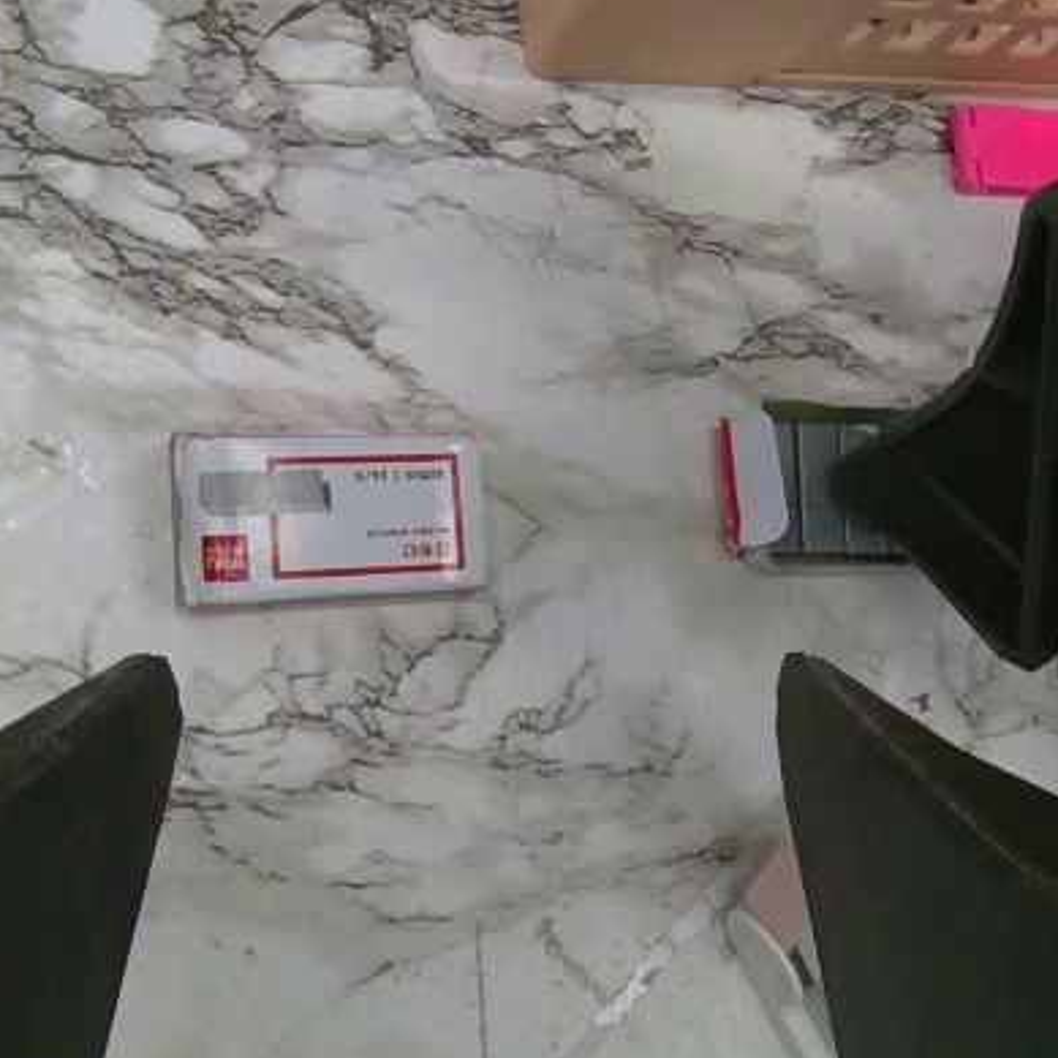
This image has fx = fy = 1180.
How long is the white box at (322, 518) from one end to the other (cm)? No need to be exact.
7 cm
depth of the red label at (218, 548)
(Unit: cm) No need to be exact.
25 cm
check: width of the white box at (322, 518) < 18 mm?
no
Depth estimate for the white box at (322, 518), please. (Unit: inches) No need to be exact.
10 in
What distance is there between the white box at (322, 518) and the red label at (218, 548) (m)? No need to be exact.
0.02 m
